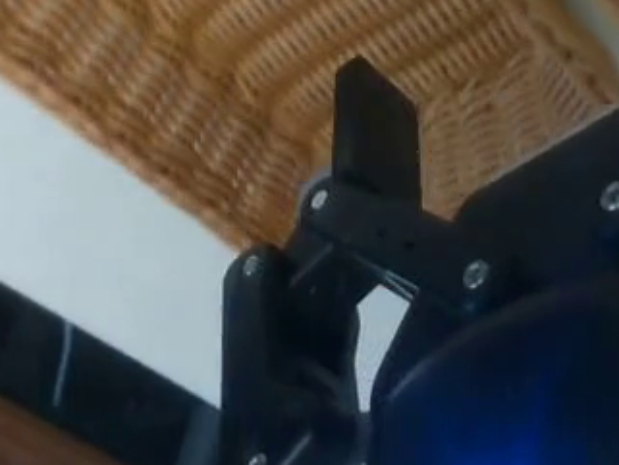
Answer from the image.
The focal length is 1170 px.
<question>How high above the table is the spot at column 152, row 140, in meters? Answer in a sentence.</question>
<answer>Its height is 0.050 m.</answer>
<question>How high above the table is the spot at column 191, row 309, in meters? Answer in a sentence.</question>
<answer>It's 0.000 m up.</answer>
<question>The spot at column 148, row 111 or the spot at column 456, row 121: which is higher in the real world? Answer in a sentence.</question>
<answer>The spot at column 148, row 111 is higher.</answer>
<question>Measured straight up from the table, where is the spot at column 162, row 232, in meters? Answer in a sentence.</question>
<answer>It's 0.000 m up.</answer>
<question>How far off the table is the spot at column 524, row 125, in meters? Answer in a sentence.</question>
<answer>It's 0.034 m up.</answer>
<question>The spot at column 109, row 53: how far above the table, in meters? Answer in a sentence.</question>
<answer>Its height is 0.031 m.</answer>
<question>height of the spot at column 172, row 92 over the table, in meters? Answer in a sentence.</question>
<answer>Its height is 0.028 m.</answer>
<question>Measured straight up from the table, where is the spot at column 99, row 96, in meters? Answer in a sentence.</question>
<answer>Its height is 0.048 m.</answer>
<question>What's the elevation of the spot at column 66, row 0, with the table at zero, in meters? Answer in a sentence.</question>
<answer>It's 0.025 m up.</answer>
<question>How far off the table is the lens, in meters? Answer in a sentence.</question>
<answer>It's 0.359 m up.</answer>
